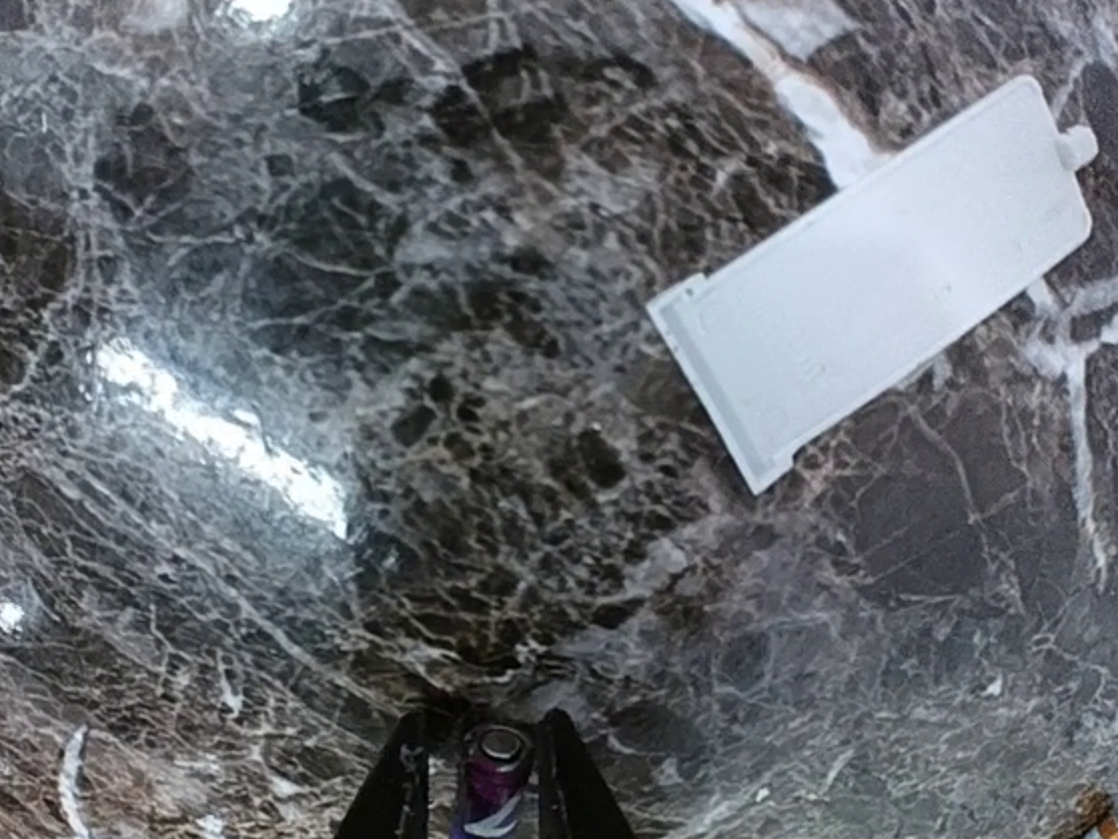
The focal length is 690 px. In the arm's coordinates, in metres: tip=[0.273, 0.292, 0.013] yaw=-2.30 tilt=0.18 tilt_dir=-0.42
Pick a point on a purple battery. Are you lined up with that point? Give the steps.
Purple battery: pixel (495, 751)
Spot straight below the gripper: (483, 732)
Gap right in the picture ≈ 0.002 m
Gap up in the picture ≈ 0.002 m
Picture right, in the arm's axes = (cos(yaw), sin(yaw)) = (cos(-2.30), sin(-2.30)) = (-0.666, -0.746)
Picture up, in the arm's axes = (-sin(yaw), cos(yaw)) = (0.746, -0.666)
Move = gap right * picture right + gap up * picture up = 0.002 * (-0.666, -0.746) + 0.002 * (0.746, -0.666) = (0.000, -0.003) m
Target = tip + move = (0.273, 0.292) + (0.000, -0.003) = (0.273, 0.289) m
Length of the move = sqrt(0.000^2 + (-0.003)^2) = 0.003 m
Lined up (within 0.02 m)? 0.003 < 0.02, so yes
